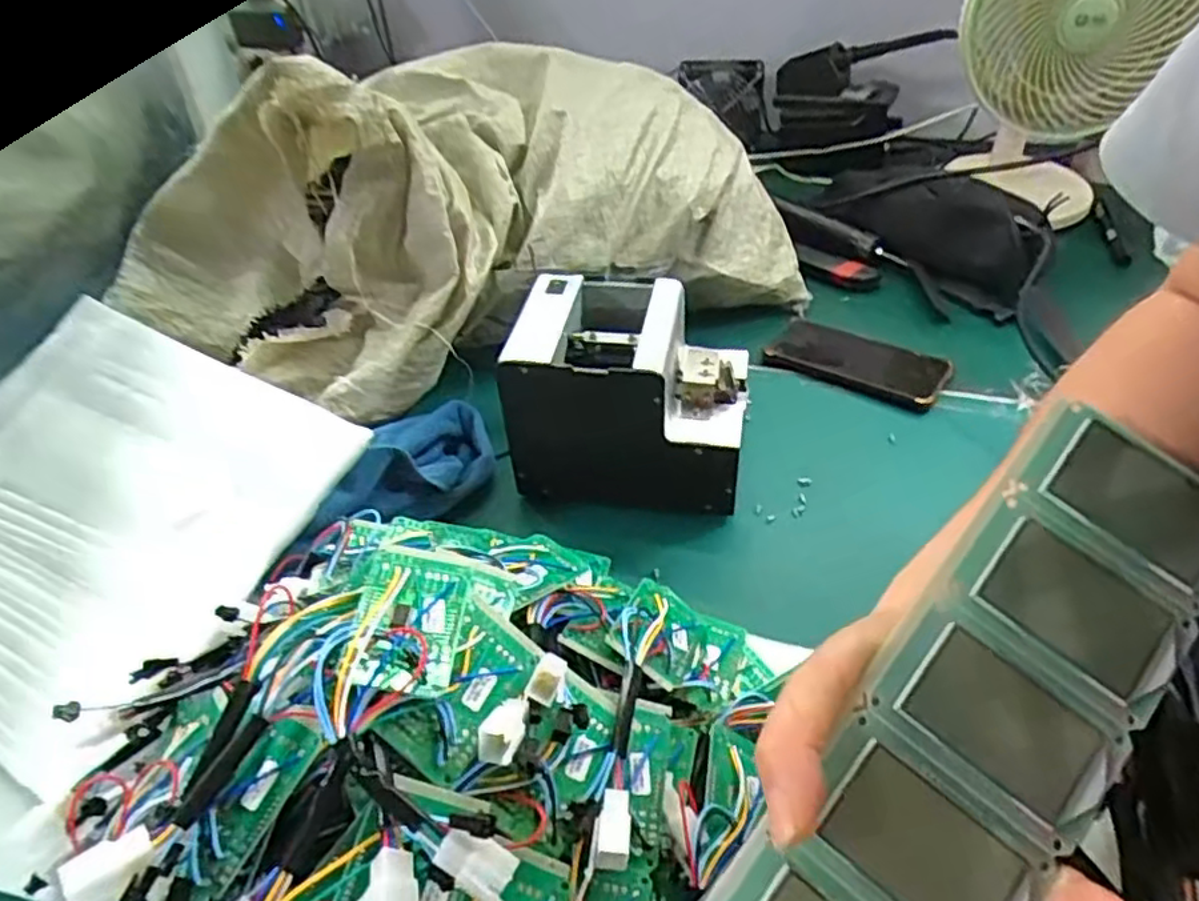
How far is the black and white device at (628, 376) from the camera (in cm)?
62.4
